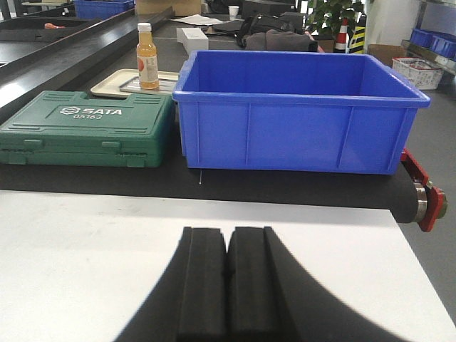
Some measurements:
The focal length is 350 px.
When sorting by increasing size, is it an error if the blue bin at (258, 110) comes later than the orange bottle at (146, 50)?

no

A card covers exactly one half of the image, right or left. Which half must it be if the green tool case at (64, 127) is hidden?

left

On a crowded shelf, which would be harder to squeeze into a gap, the orange bottle at (146, 50) or the blue bin at (258, 110)?

the blue bin

